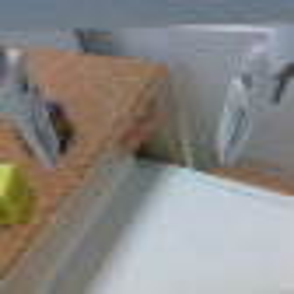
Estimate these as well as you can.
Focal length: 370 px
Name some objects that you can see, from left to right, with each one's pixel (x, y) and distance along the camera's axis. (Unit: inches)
- yellow block: [15, 194]; 11.4 in
- purple and yellow box: [57, 113]; 13.3 in

